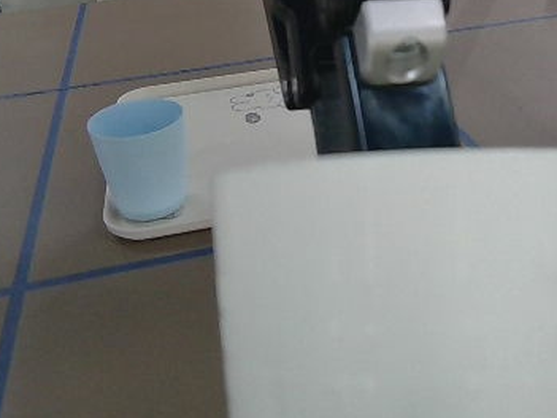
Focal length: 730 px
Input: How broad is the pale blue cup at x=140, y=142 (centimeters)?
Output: 6.7 cm.
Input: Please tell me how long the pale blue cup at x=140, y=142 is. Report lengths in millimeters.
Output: 104 mm.
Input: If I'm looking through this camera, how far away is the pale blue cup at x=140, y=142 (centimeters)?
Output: 57.0 cm.
